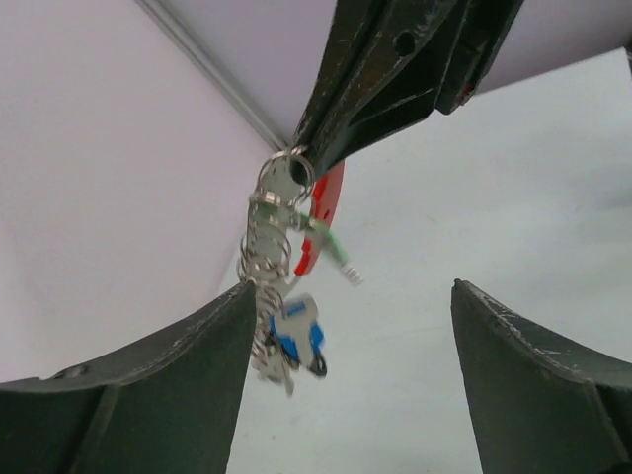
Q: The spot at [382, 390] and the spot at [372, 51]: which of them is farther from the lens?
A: the spot at [382, 390]
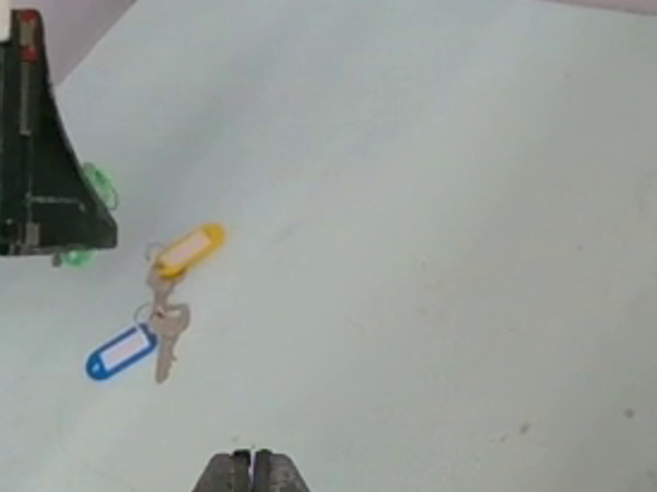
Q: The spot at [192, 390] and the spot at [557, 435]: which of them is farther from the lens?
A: the spot at [192, 390]
